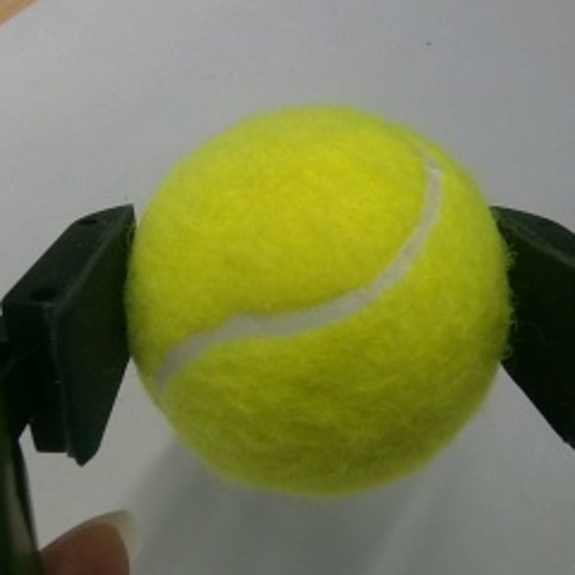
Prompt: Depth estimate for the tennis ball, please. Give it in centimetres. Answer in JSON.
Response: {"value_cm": 7.7}

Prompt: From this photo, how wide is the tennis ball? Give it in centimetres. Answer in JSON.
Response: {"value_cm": 6.7}

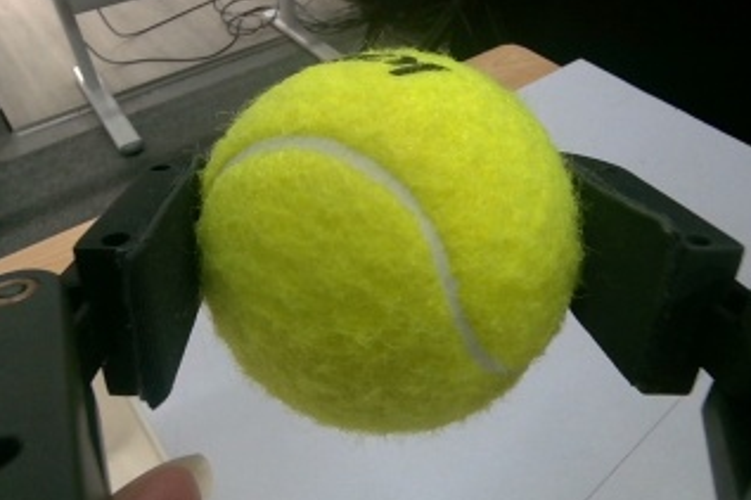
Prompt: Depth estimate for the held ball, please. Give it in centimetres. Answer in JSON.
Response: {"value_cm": 7.7}

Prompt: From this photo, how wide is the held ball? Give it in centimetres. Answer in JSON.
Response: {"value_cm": 6.8}

